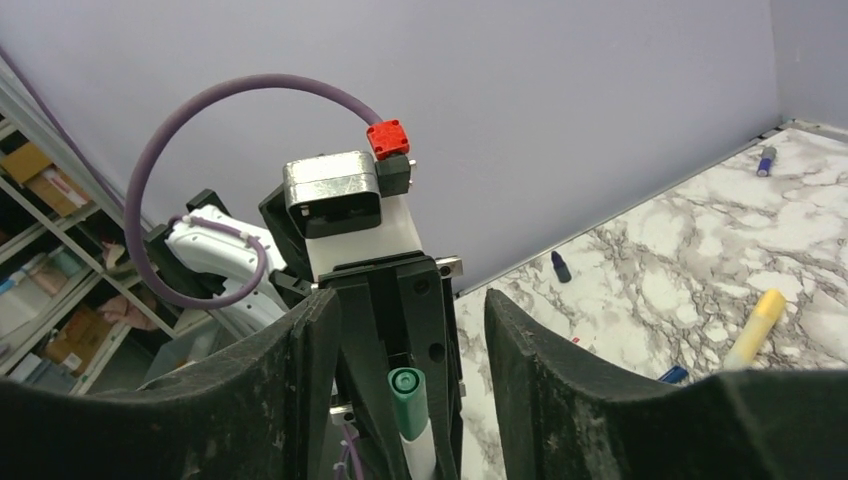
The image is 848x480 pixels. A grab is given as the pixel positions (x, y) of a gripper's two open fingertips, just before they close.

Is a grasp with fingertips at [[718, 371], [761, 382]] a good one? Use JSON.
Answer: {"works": false, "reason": "slips"}

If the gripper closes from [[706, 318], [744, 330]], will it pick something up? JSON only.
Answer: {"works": false, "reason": "finger_hits_object"}

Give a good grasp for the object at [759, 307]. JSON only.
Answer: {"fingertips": [[737, 328], [779, 339]]}

